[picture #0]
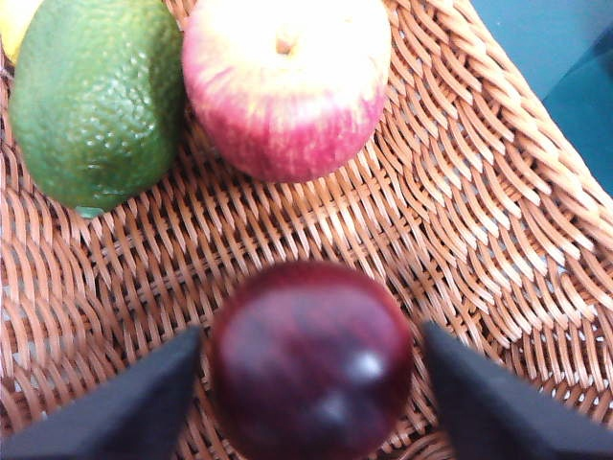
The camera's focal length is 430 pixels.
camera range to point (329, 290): 11.9 cm
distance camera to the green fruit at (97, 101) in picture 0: 13.7 cm
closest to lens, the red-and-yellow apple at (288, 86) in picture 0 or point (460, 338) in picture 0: the red-and-yellow apple at (288, 86) in picture 0
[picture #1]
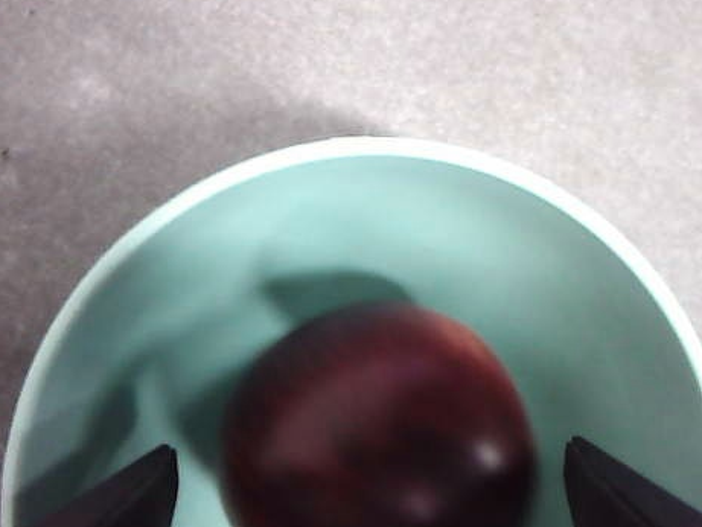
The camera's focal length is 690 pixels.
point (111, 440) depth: 13.7 cm
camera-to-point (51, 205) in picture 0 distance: 17.2 cm
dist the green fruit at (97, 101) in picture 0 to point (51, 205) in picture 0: 5.8 cm
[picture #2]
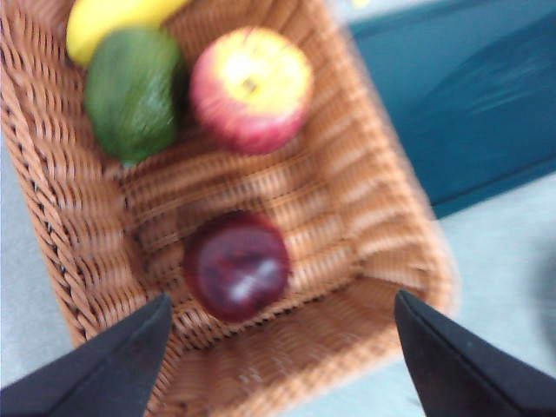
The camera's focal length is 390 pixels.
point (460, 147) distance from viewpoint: 29.8 cm
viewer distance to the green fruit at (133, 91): 21.5 cm
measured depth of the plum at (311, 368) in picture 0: 10.8 cm
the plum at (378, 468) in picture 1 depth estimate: 11.0 cm
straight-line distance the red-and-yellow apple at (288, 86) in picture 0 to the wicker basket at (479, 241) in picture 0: 9.1 cm
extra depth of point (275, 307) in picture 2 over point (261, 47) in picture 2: 4.8 cm
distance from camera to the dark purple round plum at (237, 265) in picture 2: 20.0 cm
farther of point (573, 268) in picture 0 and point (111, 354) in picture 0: point (111, 354) in picture 0
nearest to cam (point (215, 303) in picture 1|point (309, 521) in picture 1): point (309, 521) in picture 1
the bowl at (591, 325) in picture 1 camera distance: 13.8 cm
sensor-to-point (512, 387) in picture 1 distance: 12.9 cm
